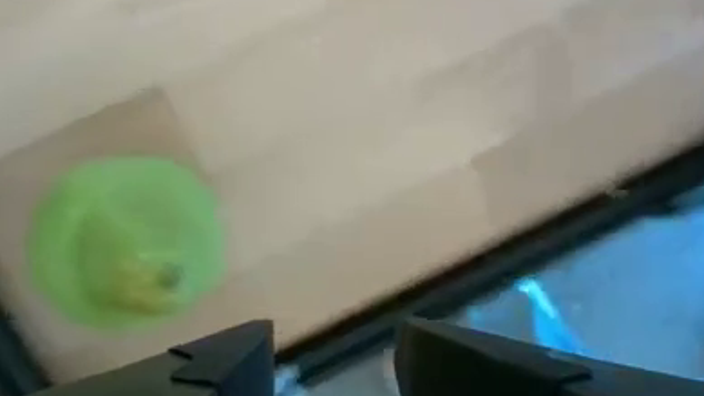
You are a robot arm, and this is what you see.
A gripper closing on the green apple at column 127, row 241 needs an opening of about 9.2 centimeters.
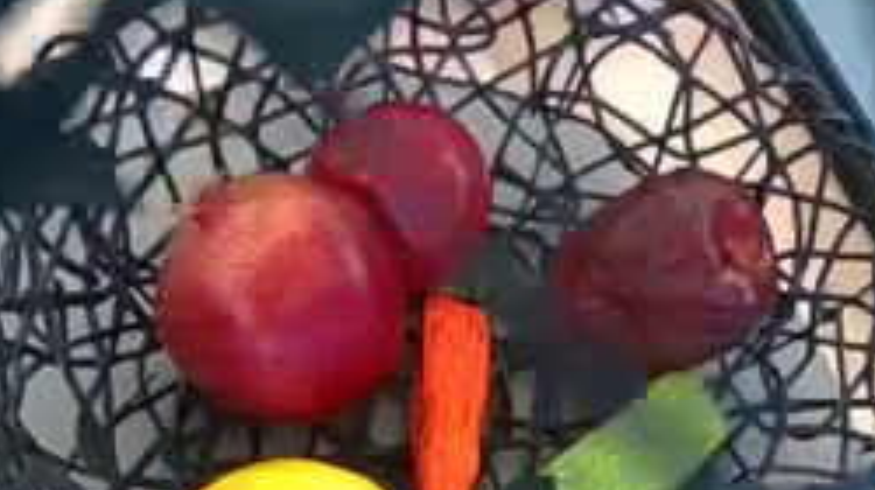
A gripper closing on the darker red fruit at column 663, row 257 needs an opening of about 8.9 centimeters.
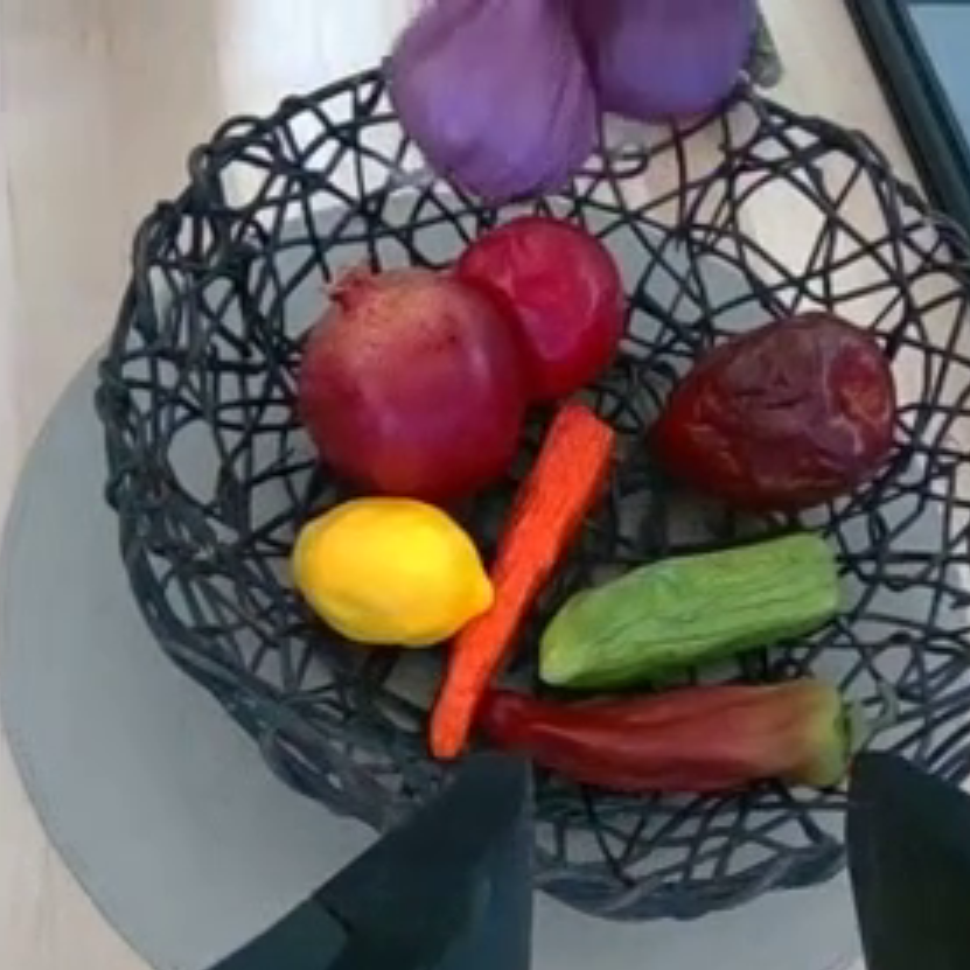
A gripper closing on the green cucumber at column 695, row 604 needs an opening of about 4.0 centimeters.
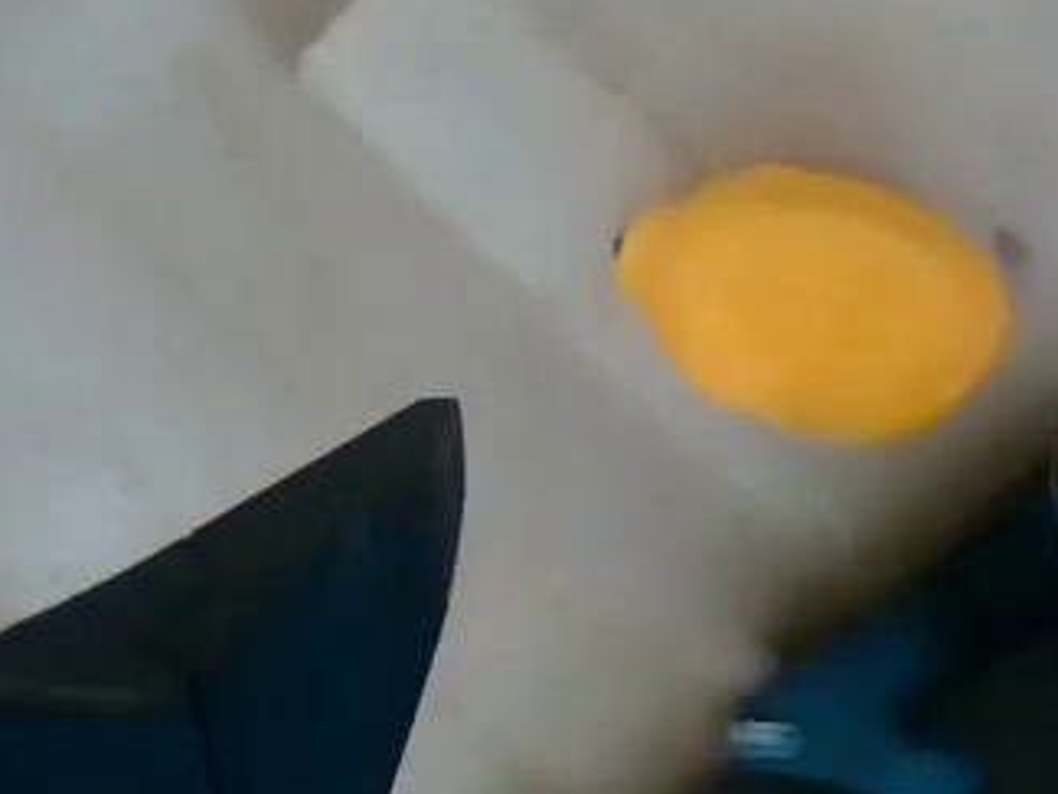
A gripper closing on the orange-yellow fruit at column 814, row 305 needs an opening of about 4.6 centimeters.
